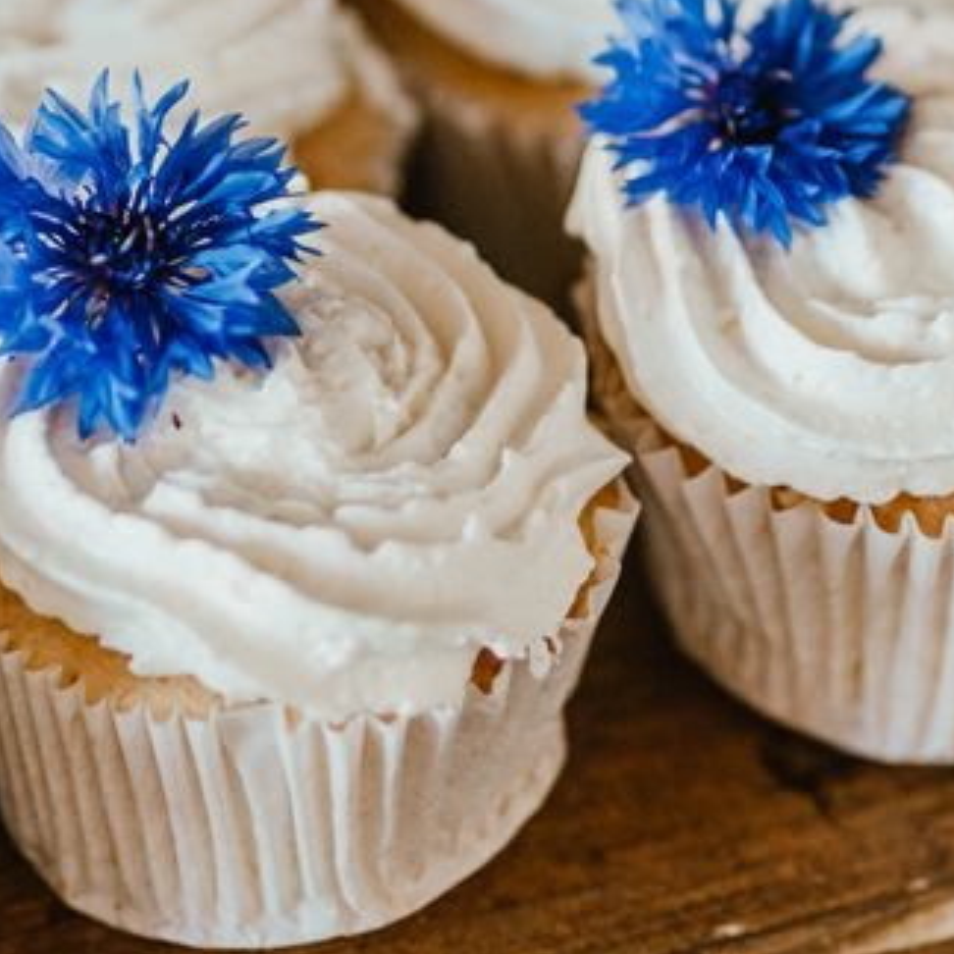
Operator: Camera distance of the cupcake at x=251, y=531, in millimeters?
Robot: 411
